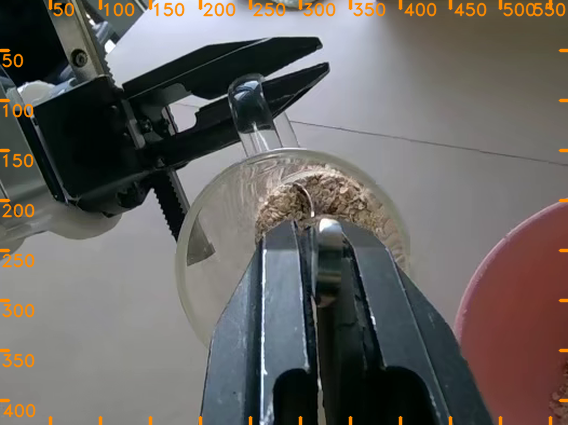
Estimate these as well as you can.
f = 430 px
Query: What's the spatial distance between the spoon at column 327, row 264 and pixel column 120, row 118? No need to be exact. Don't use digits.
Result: Ten centimetres
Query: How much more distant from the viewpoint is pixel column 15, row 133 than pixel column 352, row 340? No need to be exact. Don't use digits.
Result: Five centimetres
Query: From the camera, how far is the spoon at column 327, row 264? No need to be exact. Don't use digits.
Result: Seven centimetres
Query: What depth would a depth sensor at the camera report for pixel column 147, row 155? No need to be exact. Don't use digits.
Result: Fifteen centimetres
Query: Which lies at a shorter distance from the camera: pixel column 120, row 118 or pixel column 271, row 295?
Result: Pixel column 271, row 295
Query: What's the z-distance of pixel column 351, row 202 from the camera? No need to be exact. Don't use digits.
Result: Fourteen centimetres
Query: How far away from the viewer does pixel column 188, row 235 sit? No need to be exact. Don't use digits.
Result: Fourteen centimetres
